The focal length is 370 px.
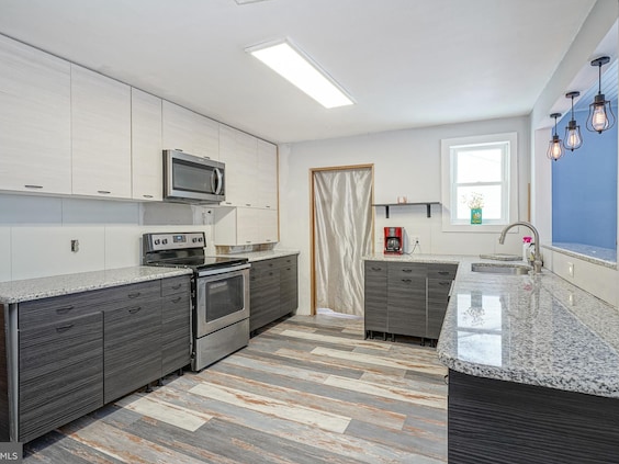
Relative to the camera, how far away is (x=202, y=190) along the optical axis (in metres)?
3.47

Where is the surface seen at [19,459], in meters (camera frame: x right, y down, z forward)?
(-1.50, 1.17, 1.85)

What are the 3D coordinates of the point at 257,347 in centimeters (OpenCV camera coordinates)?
(-53, 117, 372)

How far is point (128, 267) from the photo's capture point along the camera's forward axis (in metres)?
3.12

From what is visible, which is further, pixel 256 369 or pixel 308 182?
pixel 308 182

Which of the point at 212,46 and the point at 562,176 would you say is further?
the point at 562,176

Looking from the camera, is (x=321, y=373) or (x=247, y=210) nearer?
(x=321, y=373)

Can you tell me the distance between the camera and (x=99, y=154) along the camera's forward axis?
260 centimetres

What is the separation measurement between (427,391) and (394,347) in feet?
3.29

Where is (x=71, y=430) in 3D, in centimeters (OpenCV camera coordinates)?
(-143, 119, 217)

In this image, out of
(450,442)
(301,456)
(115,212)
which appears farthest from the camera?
(115,212)

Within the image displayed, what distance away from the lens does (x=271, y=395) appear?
267 cm

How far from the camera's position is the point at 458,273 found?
271cm

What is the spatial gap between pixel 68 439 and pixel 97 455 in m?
0.29

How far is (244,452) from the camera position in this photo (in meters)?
2.00

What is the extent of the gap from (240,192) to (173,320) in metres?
1.86

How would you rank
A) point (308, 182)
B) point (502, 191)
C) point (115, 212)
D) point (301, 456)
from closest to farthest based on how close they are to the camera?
point (301, 456), point (115, 212), point (502, 191), point (308, 182)

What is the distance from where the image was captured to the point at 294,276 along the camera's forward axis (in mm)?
5006

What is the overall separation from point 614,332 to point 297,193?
13.5 feet

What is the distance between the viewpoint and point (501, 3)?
193 centimetres

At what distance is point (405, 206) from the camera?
4.52 metres

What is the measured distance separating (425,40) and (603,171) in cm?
221

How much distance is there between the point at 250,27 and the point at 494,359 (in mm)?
2038
